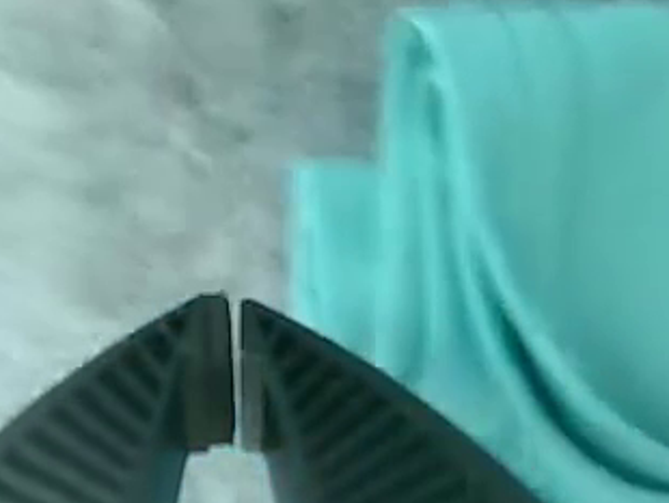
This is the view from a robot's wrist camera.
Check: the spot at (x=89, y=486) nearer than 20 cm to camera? Yes
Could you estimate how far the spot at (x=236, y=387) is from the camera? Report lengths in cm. 12.8
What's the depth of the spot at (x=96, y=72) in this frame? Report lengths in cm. 14.9
